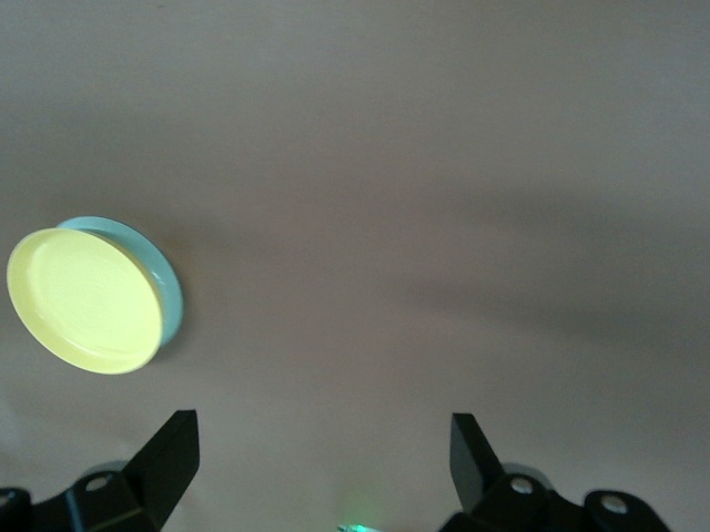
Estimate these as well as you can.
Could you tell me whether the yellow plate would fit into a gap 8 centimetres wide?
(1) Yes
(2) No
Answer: 2
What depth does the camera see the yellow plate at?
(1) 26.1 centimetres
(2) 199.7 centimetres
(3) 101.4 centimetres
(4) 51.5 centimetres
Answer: 4
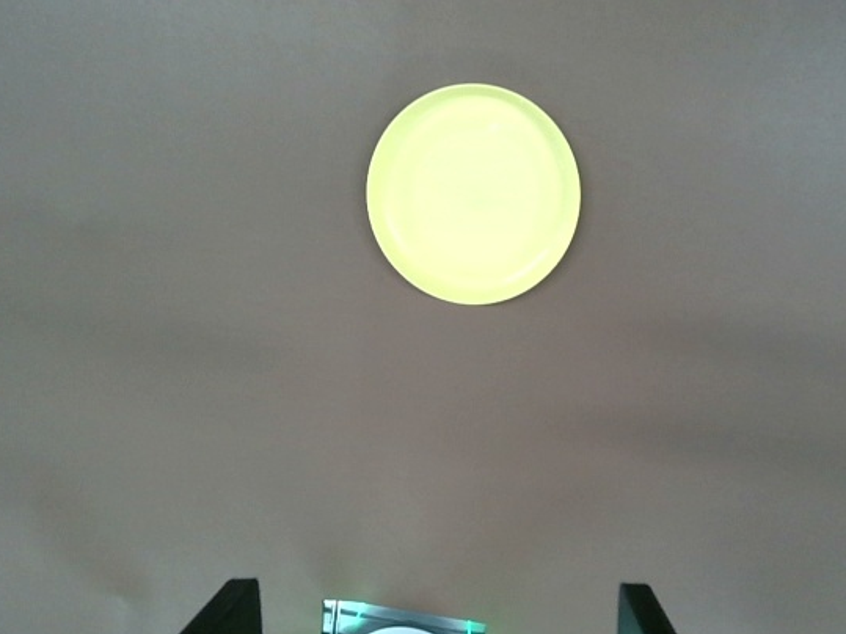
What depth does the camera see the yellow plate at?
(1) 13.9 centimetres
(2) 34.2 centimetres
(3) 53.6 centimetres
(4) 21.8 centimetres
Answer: 3
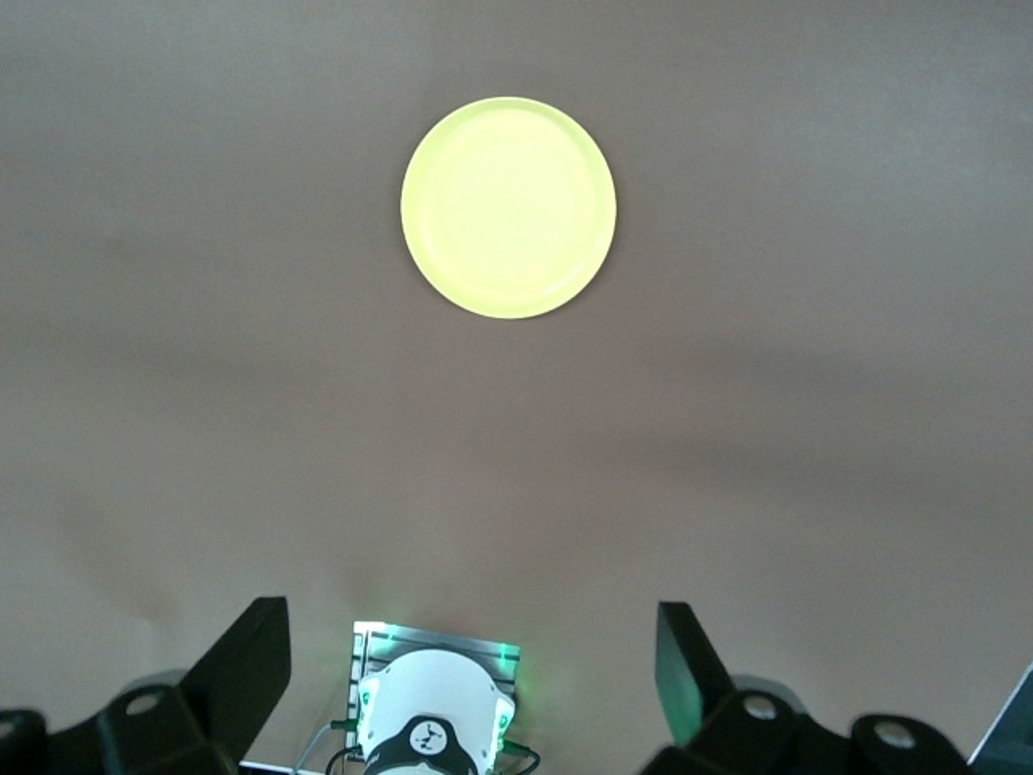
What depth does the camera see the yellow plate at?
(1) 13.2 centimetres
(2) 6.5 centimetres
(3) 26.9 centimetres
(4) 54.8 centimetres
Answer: 4
